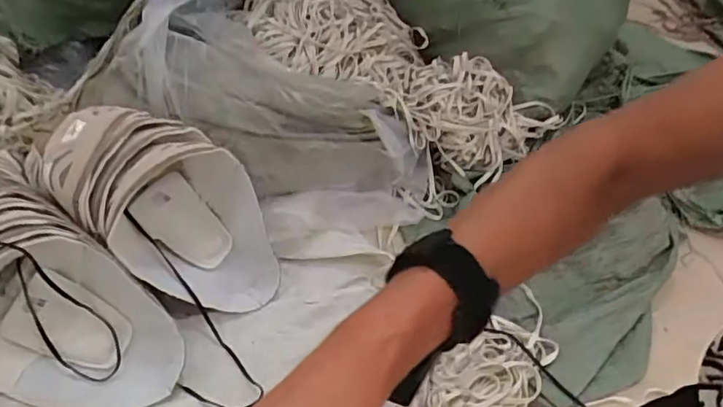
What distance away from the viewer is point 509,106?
97.3 centimetres

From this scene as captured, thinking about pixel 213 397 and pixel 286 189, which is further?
pixel 286 189

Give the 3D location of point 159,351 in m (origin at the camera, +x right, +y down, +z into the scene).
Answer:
(-0.259, 0.189, 0.702)

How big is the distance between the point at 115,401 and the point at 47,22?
0.77 meters

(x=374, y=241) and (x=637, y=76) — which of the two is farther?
(x=637, y=76)

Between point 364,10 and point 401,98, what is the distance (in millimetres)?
209

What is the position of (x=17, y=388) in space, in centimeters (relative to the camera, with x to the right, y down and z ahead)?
(-40.0, 21.5, 63.7)

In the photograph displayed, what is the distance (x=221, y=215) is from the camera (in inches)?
31.32

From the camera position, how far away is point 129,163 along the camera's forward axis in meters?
0.71

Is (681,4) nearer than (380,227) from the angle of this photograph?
No

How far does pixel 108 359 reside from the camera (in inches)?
27.01

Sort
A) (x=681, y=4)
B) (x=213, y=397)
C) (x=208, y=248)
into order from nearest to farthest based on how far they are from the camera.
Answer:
(x=213, y=397), (x=208, y=248), (x=681, y=4)

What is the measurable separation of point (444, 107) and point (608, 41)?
0.43 m

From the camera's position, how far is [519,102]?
1.01 metres

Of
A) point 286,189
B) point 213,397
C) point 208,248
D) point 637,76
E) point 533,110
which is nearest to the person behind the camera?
point 213,397

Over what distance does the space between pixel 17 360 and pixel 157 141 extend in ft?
1.04

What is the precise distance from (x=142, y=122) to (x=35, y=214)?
19.1 cm

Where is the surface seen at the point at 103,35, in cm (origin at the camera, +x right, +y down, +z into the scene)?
(-50.3, -32.8, 107.1)

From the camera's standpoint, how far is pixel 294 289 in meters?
0.80

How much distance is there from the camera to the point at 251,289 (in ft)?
2.61

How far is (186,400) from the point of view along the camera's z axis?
0.67 metres

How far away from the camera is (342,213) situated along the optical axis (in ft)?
2.99

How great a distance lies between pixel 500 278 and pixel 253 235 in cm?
54.7
